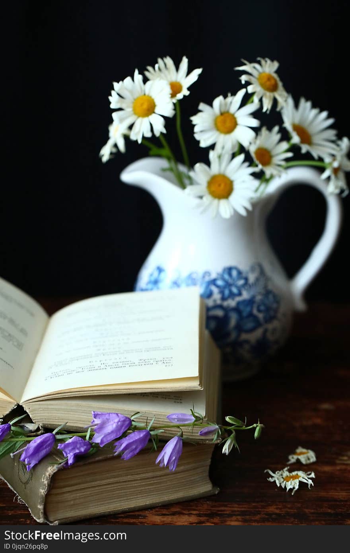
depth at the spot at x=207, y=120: 69.5cm
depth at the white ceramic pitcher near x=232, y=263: 75.7cm
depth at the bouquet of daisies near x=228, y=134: 70.3cm
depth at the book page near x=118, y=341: 66.1cm
